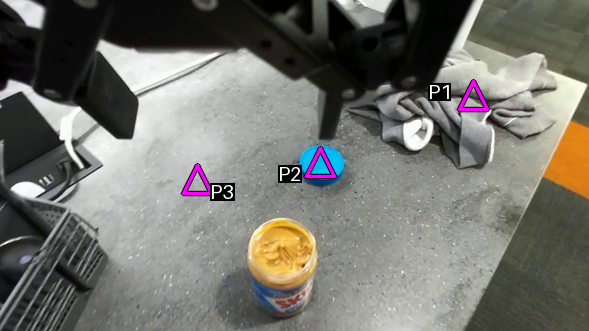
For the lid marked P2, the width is 7.6cm.
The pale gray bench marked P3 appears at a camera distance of 55.3cm.
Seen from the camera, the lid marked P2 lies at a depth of 54.7cm.
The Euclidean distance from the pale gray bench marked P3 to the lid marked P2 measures 20.3cm.
